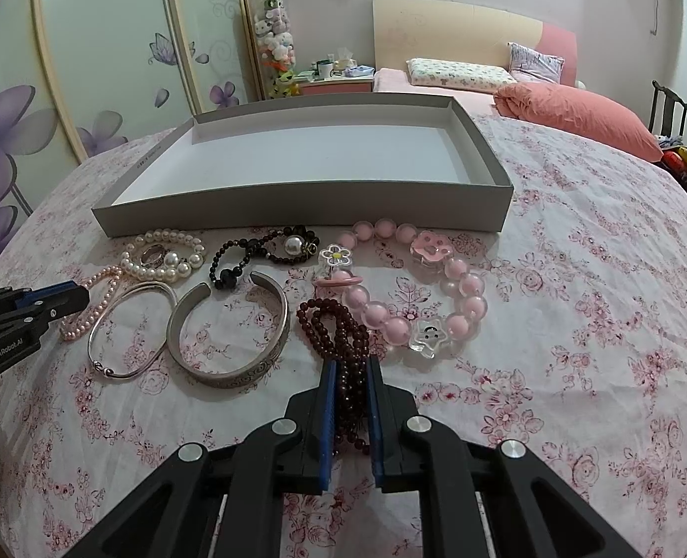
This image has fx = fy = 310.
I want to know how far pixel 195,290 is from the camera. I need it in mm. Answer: 159 millimeters
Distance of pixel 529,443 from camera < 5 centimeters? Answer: Nope
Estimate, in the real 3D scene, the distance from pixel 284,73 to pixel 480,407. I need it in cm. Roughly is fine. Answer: 224 centimeters
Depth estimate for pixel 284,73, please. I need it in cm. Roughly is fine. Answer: 174 centimeters
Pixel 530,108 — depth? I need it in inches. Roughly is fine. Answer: 32 inches
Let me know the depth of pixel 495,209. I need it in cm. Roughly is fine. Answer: 16 centimeters
